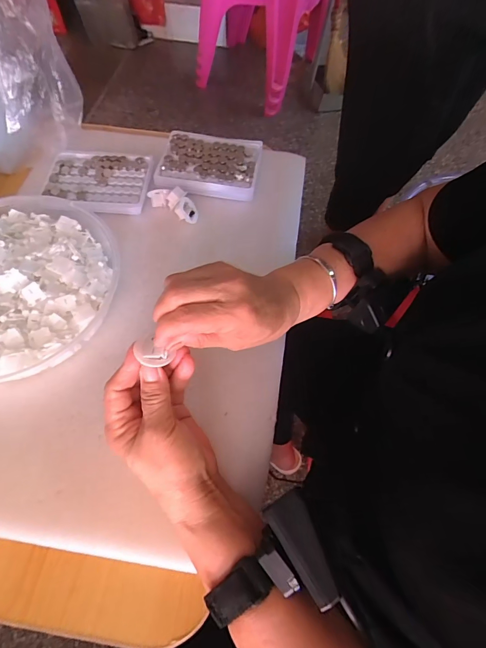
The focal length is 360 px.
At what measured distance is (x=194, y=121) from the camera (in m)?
1.731

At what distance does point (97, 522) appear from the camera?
0.293m

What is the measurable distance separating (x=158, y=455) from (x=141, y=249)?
0.254 metres

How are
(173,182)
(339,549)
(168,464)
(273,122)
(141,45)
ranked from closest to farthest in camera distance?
1. (168,464)
2. (339,549)
3. (173,182)
4. (273,122)
5. (141,45)

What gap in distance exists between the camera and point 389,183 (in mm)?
1039

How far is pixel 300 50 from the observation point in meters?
2.087

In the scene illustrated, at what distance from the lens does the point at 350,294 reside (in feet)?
1.169

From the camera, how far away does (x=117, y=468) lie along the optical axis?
1.046 feet

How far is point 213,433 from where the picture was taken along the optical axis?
0.342 metres

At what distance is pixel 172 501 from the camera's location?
0.268 metres

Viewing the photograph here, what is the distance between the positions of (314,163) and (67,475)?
1.590 metres

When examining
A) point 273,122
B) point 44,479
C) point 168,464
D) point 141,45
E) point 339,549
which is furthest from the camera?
point 141,45

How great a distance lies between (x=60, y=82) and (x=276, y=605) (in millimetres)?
576

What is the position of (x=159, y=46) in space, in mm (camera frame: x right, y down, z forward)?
(-474, -1572, 2041)

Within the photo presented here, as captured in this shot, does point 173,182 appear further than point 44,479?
Yes

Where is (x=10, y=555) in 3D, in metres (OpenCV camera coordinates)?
(-0.197, 0.196, 0.304)

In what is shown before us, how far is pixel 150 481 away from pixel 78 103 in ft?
1.651

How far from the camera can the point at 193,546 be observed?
0.263 m

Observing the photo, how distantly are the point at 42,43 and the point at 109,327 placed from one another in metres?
0.329

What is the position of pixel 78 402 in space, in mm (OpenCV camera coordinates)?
(-159, 76, 347)

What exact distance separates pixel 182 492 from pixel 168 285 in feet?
0.505

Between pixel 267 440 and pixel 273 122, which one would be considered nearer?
pixel 267 440

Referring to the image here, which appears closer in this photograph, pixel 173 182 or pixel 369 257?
pixel 369 257
